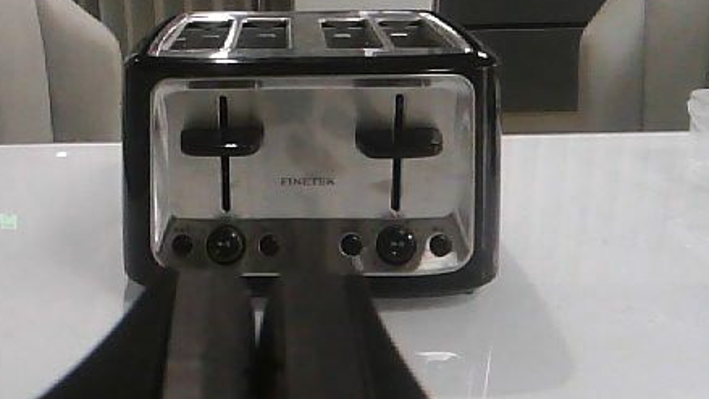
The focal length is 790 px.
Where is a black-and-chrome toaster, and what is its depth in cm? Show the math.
Pixel: (297, 141)
Opposite edges: (125, 151), (498, 151)
Span in the image = 498 - 125 = 373 px
Actual span ~ 24.7 cm
Depth = focal length * actual span / span in the image = 790 * 24.7 / 373 = 52.3 cm
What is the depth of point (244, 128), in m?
0.522
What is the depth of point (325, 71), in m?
0.509
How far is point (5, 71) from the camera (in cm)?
157.2
